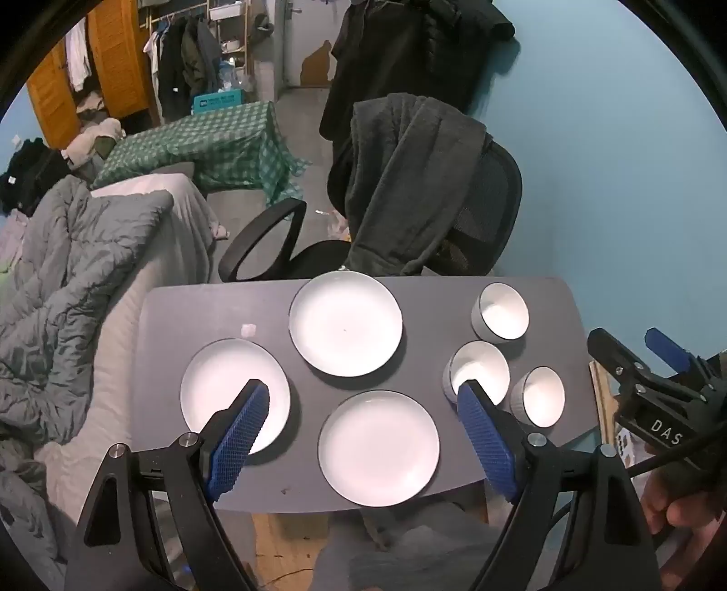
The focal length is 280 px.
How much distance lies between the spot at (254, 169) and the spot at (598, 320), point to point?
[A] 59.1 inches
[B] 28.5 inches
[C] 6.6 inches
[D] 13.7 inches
[A]
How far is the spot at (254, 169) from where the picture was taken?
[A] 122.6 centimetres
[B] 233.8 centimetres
[A]
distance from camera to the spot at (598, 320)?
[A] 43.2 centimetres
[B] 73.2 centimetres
[A]
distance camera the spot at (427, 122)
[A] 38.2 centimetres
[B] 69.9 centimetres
[A]
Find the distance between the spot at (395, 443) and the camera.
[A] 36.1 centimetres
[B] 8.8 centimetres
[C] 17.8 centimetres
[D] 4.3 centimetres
[A]
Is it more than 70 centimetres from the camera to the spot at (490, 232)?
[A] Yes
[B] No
[B]
